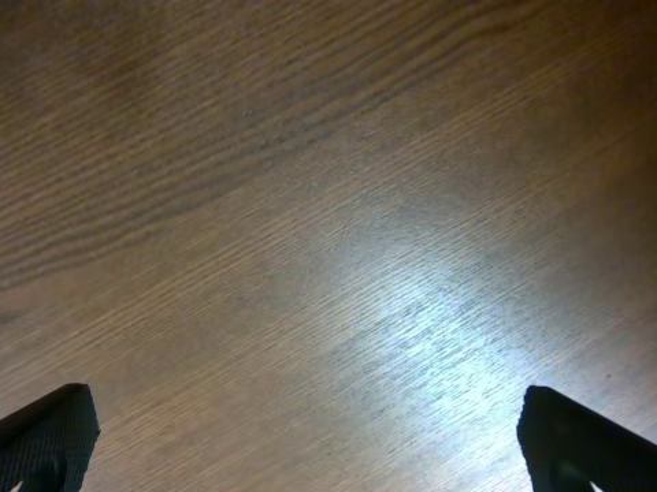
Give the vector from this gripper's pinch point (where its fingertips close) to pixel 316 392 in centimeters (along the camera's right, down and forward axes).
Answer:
(-0.1, 4.7, 15.2)

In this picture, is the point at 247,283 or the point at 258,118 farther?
the point at 247,283

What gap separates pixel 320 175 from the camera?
0.700 ft

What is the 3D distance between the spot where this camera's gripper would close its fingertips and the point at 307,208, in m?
0.132

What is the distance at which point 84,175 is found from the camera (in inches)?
7.31

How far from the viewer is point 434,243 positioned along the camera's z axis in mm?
239

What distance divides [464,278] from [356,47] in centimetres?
13.4

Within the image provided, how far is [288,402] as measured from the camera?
243mm

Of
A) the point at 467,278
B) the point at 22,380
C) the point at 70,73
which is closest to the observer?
the point at 70,73

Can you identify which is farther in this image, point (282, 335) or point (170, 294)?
point (282, 335)

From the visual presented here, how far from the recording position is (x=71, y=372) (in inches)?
8.18

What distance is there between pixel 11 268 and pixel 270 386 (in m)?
0.137

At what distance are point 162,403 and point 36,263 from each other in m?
0.093

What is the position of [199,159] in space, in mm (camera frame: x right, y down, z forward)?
(-58, -39, 197)

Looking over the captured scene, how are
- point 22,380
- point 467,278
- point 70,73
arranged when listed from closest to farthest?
point 70,73
point 22,380
point 467,278

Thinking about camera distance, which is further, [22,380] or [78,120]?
[22,380]

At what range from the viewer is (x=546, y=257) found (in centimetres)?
26.1

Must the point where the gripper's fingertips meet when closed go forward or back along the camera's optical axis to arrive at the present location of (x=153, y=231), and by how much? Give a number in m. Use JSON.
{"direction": "forward", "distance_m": 0.105}

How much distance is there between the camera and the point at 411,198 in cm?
22.9

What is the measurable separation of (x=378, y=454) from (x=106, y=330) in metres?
0.173

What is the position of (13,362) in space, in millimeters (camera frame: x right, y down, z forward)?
(-149, 55, 199)

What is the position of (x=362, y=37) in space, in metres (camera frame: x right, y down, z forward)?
(0.015, -0.094, 0.201)

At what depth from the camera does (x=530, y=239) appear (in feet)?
0.835

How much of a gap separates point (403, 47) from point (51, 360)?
0.222 meters

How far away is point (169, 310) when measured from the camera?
0.212 metres

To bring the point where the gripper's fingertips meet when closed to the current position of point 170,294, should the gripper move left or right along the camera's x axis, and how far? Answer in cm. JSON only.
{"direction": "left", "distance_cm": 7.0}

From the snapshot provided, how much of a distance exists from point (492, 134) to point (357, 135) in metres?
0.072
